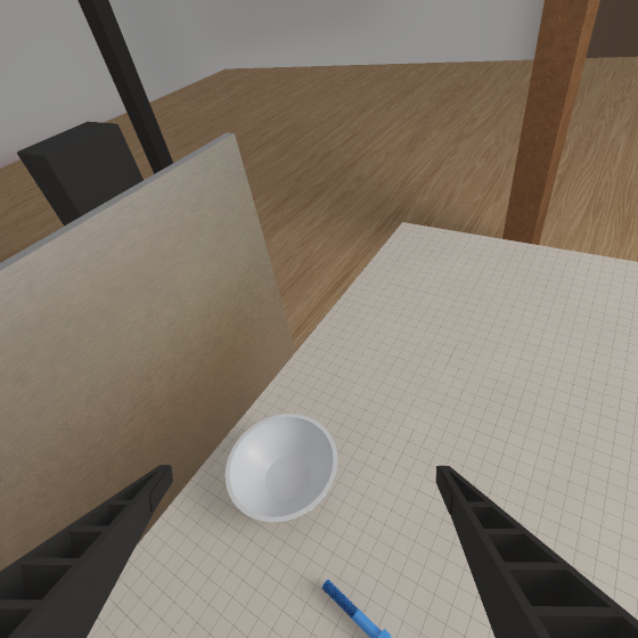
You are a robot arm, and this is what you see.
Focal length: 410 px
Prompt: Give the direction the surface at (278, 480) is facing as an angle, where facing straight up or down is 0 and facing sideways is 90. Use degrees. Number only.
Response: 0

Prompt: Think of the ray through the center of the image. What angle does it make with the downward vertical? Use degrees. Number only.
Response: 48

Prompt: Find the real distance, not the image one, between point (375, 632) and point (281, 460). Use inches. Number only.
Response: 5.9

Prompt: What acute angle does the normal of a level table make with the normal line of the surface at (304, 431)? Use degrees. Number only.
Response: 51

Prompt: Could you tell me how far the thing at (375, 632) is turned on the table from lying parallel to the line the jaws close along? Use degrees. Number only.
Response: 41

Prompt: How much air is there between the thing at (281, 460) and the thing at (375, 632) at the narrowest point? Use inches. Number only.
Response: 1.8

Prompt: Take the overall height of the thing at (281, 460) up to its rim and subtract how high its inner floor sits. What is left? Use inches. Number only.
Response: 1.1

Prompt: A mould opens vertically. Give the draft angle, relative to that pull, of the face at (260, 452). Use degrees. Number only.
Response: 48

